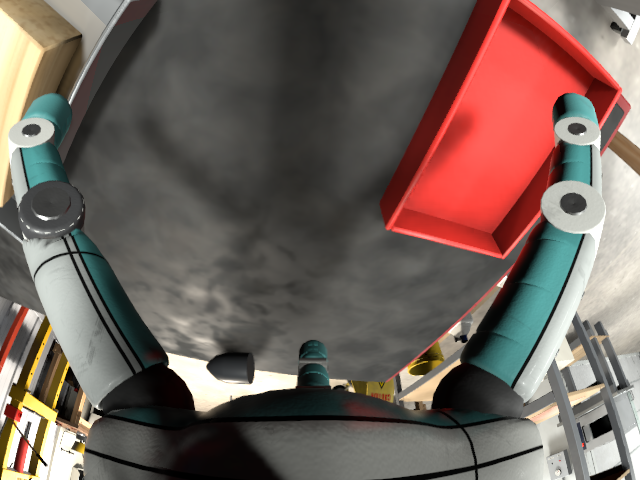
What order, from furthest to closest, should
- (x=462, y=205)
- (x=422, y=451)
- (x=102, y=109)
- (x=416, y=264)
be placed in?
1. (x=416, y=264)
2. (x=462, y=205)
3. (x=102, y=109)
4. (x=422, y=451)

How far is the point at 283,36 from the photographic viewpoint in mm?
140

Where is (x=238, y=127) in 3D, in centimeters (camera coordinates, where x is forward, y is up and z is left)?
(17.7, 6.8, 4.9)

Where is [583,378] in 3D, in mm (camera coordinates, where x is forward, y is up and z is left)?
(3054, -1986, -3778)

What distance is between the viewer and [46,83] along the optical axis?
0.390 feet

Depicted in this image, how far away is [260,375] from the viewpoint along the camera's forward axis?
107.28 inches

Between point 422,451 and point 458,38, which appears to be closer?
point 422,451

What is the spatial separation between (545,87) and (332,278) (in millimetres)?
227

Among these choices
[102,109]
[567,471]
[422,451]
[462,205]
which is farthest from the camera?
[567,471]

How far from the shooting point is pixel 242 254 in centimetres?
25.3

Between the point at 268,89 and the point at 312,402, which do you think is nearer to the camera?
the point at 312,402

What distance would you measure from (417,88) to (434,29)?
37 millimetres

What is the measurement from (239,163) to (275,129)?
34 millimetres

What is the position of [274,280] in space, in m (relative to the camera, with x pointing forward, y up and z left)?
(0.276, -0.036, 0.041)

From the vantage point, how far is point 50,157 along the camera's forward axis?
6.1 cm

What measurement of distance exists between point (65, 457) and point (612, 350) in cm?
640.8

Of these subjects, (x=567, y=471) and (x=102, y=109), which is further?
(x=567, y=471)

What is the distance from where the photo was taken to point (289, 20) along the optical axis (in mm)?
134

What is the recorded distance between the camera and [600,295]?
6.772 feet

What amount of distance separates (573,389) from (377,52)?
416.5cm

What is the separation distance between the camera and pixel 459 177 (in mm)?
198

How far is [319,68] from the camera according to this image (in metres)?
0.153

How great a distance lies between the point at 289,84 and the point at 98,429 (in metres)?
0.172
